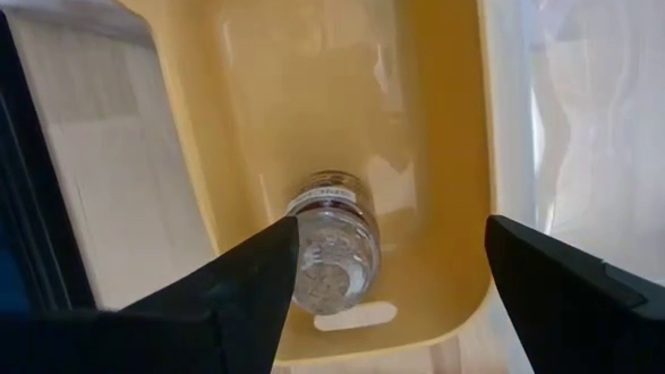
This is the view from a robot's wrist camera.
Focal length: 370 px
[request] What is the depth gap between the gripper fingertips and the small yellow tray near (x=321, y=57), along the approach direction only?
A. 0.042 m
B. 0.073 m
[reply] B
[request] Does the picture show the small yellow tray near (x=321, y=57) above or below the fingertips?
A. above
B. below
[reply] A
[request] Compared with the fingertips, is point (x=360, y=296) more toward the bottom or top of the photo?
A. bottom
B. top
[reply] A
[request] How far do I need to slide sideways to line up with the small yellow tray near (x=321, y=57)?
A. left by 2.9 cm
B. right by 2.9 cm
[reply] A
